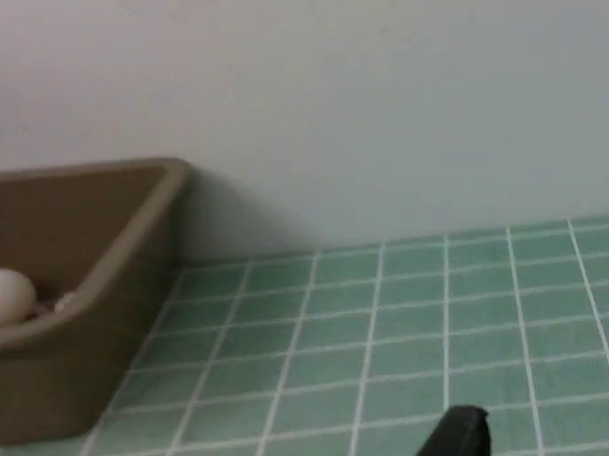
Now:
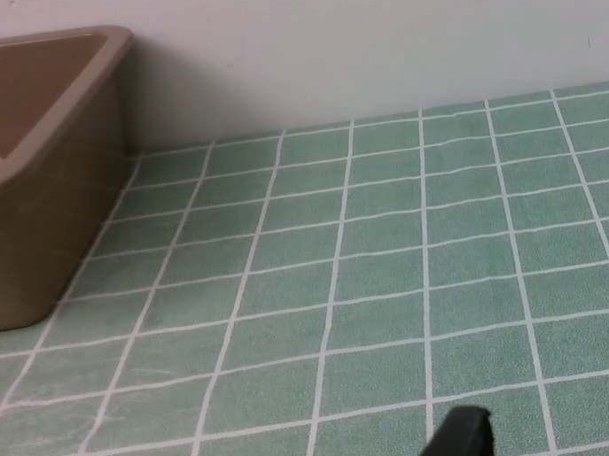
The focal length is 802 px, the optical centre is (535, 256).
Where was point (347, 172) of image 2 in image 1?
[376, 294]
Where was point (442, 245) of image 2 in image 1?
[463, 371]
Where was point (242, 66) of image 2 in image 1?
[285, 192]
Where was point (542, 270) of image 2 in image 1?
[555, 400]
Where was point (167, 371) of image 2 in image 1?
out of view
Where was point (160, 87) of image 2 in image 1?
[208, 208]
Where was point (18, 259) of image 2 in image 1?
[73, 375]
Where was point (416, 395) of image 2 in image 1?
out of view
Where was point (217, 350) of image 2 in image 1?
out of view
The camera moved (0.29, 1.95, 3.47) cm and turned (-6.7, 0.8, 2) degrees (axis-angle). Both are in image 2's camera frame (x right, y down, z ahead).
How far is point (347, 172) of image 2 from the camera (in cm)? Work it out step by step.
Same point in image 1: (376, 294)
Lens distortion: small
Corrected for the turn = (376, 294) rotated by (6.7, -0.8, -2) degrees = (364, 206)
Parallax in y = 206 - 172 = 34 px
Pixels from centre = 206 - 256 = -50 px
Depth = (focal length * move down - pixels from centre * move ahead) / parallax = (802 * 1.95 - (-50) * 3.47) / 34 = (1563.9 - (-173.5)) / 34 = 1737.4 / 34 = 51.1 cm
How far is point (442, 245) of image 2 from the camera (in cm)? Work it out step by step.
Same point in image 1: (463, 371)
Lens distortion: small
Corrected for the turn = (463, 371) rotated by (6.7, -0.8, -2) degrees = (455, 279)
Parallax in y = 279 - 245 = 34 px
Pixels from centre = 279 - 256 = 23 px
Depth = (focal length * move down - pixels from centre * move ahead) / parallax = (802 * 1.95 - 23 * 3.47) / 34 = (1563.9 - 79.81) / 34 = 1484.09 / 34 = 43.6 cm
